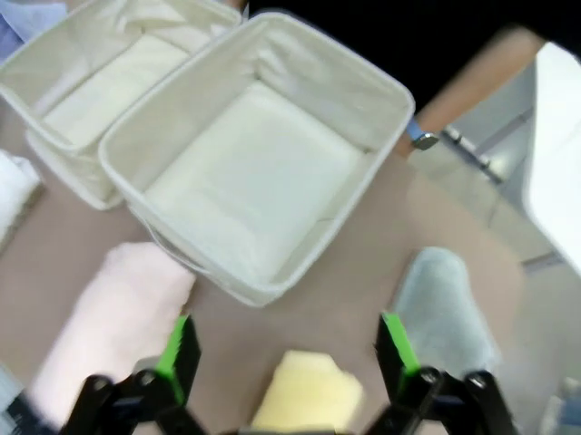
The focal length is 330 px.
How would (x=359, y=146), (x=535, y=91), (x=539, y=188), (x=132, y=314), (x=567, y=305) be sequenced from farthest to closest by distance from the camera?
(x=567, y=305) > (x=535, y=91) > (x=539, y=188) > (x=359, y=146) > (x=132, y=314)

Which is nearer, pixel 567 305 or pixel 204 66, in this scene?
pixel 204 66

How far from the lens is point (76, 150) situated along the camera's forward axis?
25.4 cm

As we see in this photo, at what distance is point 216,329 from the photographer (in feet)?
1.19

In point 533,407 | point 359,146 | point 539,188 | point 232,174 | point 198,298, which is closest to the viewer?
point 198,298

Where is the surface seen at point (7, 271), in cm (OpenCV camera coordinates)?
(-37.6, 6.1, 31.7)

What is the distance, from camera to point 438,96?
47.2cm

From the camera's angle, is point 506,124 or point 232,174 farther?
point 506,124

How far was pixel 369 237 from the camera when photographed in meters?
0.43

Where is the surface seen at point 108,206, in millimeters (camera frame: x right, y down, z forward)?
(-227, -24, 367)

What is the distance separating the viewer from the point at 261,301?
0.34 metres

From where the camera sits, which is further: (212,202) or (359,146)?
(359,146)

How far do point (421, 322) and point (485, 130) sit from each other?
175.2 centimetres

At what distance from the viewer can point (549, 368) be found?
4.828 feet

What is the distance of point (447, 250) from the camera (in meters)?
0.42

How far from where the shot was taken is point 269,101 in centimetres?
45.8

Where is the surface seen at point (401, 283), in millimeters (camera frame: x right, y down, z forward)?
(149, 78, 426)

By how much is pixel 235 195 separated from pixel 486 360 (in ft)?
1.10

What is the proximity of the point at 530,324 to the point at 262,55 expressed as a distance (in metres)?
2.00

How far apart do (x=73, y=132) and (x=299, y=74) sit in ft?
1.08

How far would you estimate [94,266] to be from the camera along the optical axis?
350mm

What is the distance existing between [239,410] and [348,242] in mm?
252

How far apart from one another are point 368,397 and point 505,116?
5.658 feet
